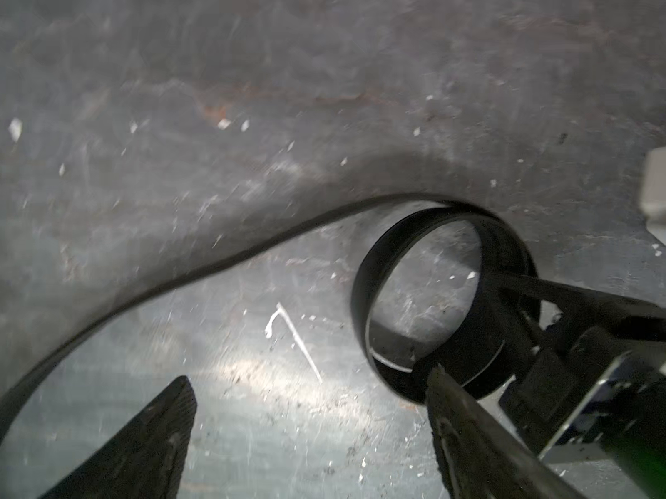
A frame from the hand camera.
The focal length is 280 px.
Operator: Checking: how far is the spot at pixel (181, 212) from my camera right now in centimetres? Use a full sentence.
Robot: The scene depth at the spot at pixel (181, 212) is 18.6 cm.
Operator: What's the difference between how far the spot at pixel (405, 202) is and how far the spot at pixel (536, 418) is from the camera in centimetres? Use a full sentence.
Robot: The spot at pixel (405, 202) is more remote from the camera than the spot at pixel (536, 418) by 7.8 cm.
Operator: Find the real distance, not the image one, between the spot at pixel (536, 418) and the spot at pixel (181, 212). Use centimetres. Use a full sentence.
Robot: A straight line from the spot at pixel (536, 418) to the spot at pixel (181, 212) would be 22.5 cm long.
Operator: From the camera, how far is the spot at pixel (235, 56) in centimetres? Answer in a sentence.
Robot: The distance from the camera to the spot at pixel (235, 56) comes out to 17.8 cm.
Operator: Depth estimate for the spot at pixel (453, 301), please. Use centimetres. Use a full sentence.
Robot: The distance from the camera to the spot at pixel (453, 301) is 23.4 cm.
Operator: What's the depth of the spot at pixel (413, 452) in this frame in centimetres? Use a full sentence.
Robot: From the lens, the spot at pixel (413, 452) is about 24.6 cm away.
Operator: What's the distance from my viewpoint to the spot at pixel (123, 284) in centimetres? Use a full sentence.
Robot: In camera coordinates, the spot at pixel (123, 284) has a depth of 18.5 cm.
